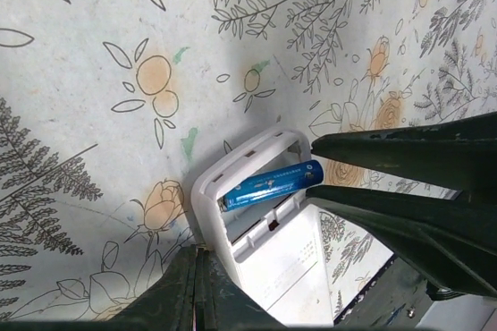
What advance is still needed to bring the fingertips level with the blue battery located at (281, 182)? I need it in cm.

Around 2.0 cm forward.

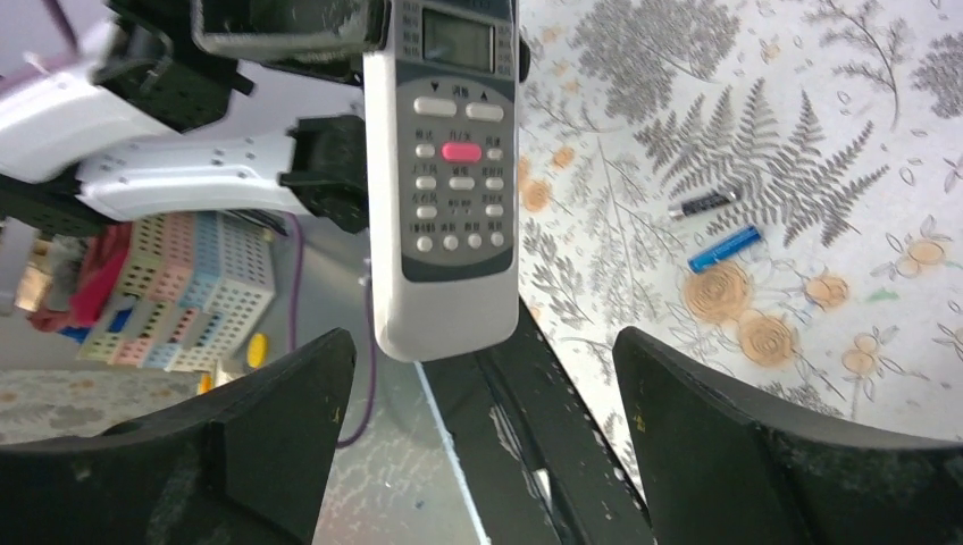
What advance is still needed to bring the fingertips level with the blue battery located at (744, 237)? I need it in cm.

Around 12.0 cm forward.

